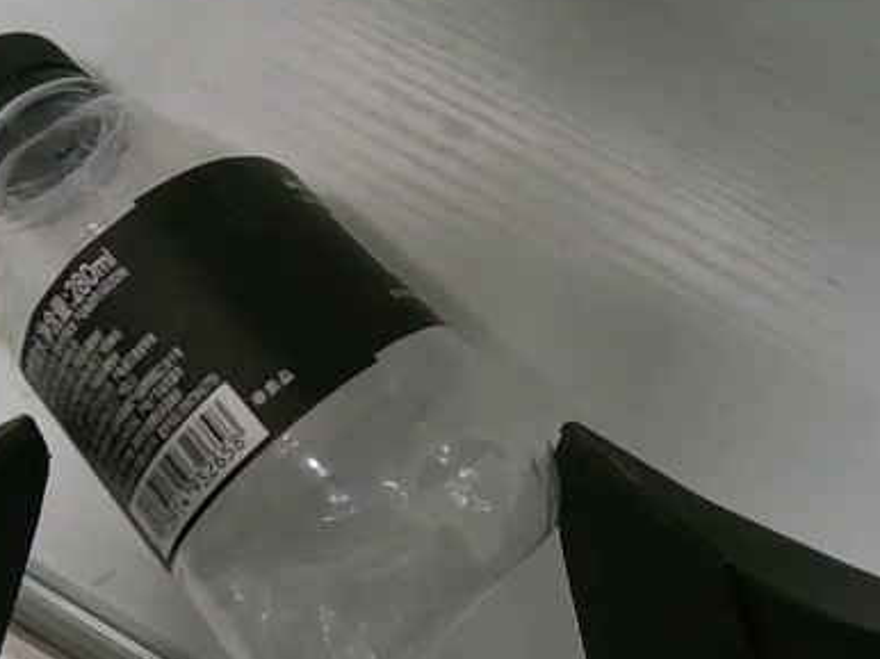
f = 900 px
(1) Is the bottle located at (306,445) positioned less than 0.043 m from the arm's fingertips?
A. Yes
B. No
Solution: A.
